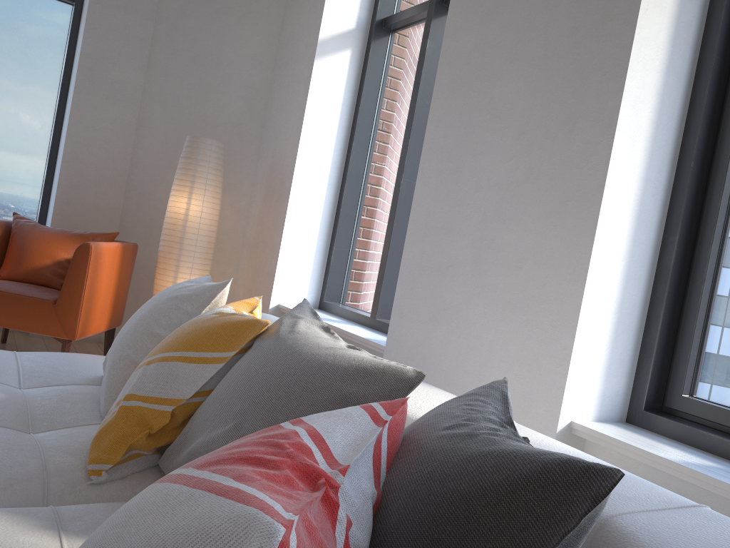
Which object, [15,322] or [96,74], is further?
[96,74]

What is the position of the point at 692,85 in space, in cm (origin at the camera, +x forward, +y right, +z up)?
(213, 110, 63)

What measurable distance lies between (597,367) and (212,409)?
1.31m

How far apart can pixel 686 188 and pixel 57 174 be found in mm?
4109

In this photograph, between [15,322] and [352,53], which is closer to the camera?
[15,322]

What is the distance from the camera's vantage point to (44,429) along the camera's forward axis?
163 centimetres

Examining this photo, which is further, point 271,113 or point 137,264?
point 137,264

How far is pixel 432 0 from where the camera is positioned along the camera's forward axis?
351 cm

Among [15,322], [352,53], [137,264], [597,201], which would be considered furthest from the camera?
[137,264]

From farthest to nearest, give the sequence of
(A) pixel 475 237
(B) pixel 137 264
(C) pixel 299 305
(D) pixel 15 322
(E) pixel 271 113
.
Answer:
1. (B) pixel 137 264
2. (E) pixel 271 113
3. (D) pixel 15 322
4. (A) pixel 475 237
5. (C) pixel 299 305

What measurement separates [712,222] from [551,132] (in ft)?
1.98

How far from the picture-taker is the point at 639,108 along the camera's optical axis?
6.57 feet

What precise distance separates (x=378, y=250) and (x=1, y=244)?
229 centimetres

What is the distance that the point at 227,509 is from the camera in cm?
45

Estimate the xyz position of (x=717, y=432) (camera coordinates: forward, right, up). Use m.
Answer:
(1.97, 1.10, -0.49)

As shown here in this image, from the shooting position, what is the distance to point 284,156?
4.07 m

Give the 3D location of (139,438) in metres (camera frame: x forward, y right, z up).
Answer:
(1.39, -0.49, -0.36)

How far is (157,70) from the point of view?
4633mm

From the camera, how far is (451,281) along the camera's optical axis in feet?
8.23

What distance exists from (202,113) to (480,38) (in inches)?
101

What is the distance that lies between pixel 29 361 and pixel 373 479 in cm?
187

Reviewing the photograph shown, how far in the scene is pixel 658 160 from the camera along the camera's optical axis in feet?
6.84

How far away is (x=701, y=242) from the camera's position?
2.11 meters
